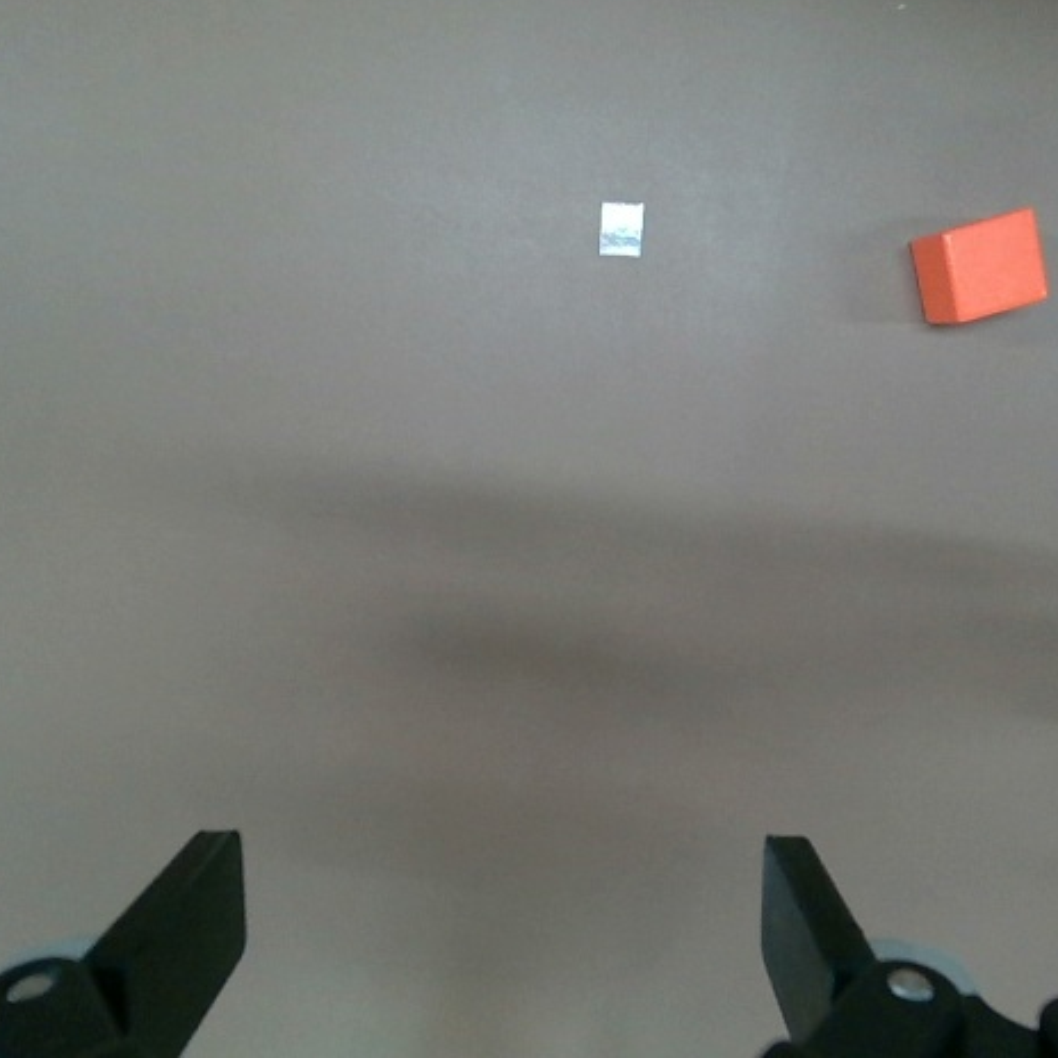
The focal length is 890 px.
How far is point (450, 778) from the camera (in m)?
0.588
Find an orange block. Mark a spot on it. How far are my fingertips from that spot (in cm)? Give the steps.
Where the fingertips would meet: pixel (505, 854), depth ≈ 16.4 cm
Orange block: pixel (981, 270), depth ≈ 46.3 cm
Ahead = object depth − fingertip depth = 46.3 − 16.4 = 29.9 cm
Right of the fingertips ≈ 23.2 cm
Down from the fingertips ≈ -19.4 cm
Straight-line distance = √(ahead² + right² + down²) = √(29.9² + 23.2² + (-19.4)²) = 42.5 cm
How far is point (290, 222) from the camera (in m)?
0.513
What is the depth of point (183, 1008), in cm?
12.8
